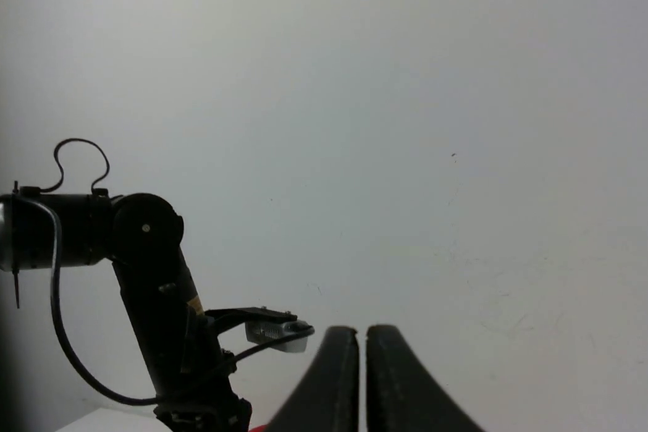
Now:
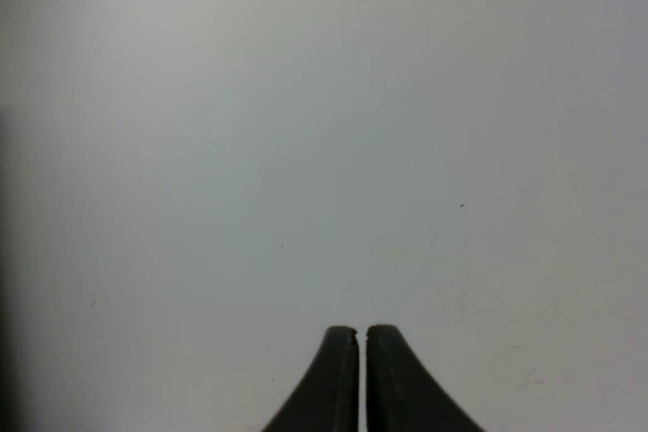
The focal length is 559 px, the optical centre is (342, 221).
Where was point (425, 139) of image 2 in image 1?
[412, 83]
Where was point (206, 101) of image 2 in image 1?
[184, 45]
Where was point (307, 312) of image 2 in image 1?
[294, 262]
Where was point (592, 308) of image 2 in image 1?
[579, 253]
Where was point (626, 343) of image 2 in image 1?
[612, 287]
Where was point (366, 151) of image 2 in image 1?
[351, 96]
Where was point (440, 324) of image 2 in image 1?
[427, 272]
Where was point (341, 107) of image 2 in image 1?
[325, 50]
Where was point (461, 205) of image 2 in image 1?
[449, 151]
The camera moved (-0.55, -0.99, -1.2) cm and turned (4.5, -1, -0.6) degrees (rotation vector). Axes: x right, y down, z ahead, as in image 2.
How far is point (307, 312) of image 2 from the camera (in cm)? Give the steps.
Match in image 1: (294, 262)
Lens distortion: small
With the camera's turn undone = (294, 262) rotated by (-4.5, 1, 0.6) degrees = (303, 306)
Parallax in y = 306 − 312 = -6 px, too small to triangulate
Estimated depth ≈ 76.0 cm
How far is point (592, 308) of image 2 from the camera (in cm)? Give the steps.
Match in image 1: (579, 253)
Lens distortion: small
With the camera's turn undone = (579, 253) rotated by (-4.5, 1, 0.6) degrees = (592, 300)
Parallax in y = 300 − 308 = -8 px, too small to triangulate
Estimated depth ≈ 57.6 cm
